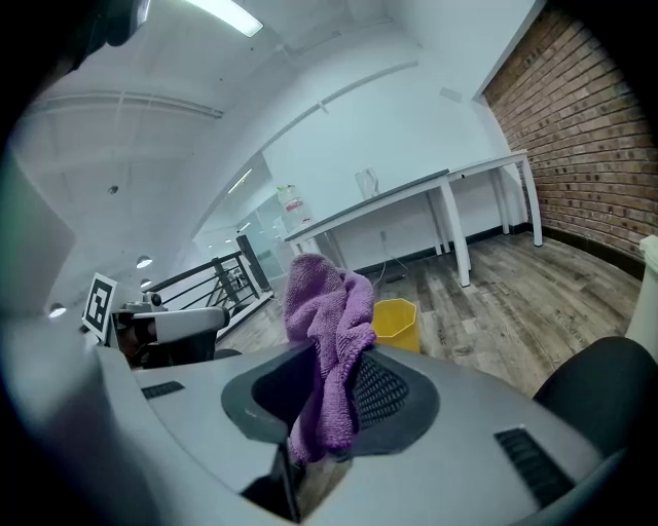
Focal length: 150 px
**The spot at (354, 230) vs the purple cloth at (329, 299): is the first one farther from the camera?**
yep

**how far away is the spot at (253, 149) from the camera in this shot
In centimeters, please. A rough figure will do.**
176 centimeters

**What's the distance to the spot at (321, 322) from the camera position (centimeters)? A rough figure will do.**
10 centimeters

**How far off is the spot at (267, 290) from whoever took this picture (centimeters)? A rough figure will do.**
276 centimeters

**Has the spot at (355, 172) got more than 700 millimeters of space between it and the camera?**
yep

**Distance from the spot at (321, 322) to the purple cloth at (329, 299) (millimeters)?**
17 millimeters

